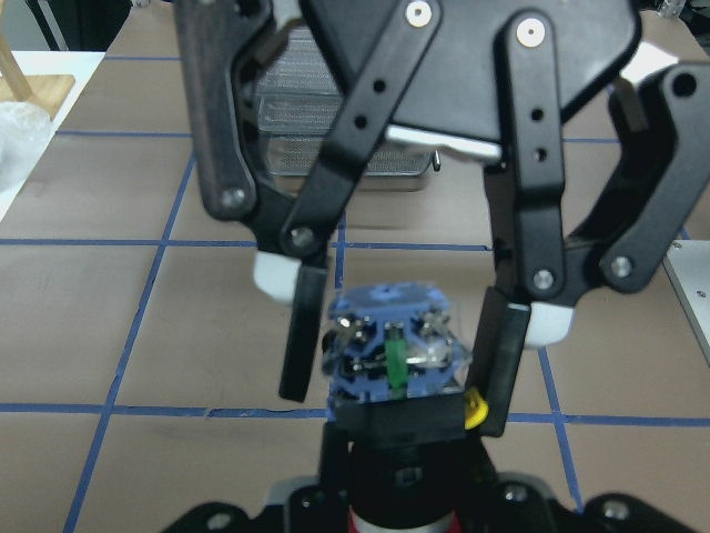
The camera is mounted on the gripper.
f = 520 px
Prompt: Which is the far one, the spot at x=249, y=421 or the spot at x=91, y=158?
Response: I think the spot at x=91, y=158.

Prompt: Which is at less depth: the spot at x=271, y=369 or the spot at x=326, y=52?
Response: the spot at x=326, y=52

Prompt: Would you say the spot at x=521, y=211 or the spot at x=194, y=321 is farther from the camera?
Response: The spot at x=194, y=321 is the more distant one.

Prompt: Say how far the spot at x=271, y=369 is from the spot at x=194, y=321.
Response: Just about 4.2 in.

Prompt: How far off is the spot at x=73, y=318 from whoever took this picture?
Response: It's roughly 22.7 in from the lens.

Prompt: Estimate the real-world distance between the spot at x=73, y=318 and the spot at x=326, y=52.
Response: Looks like 22.1 in.

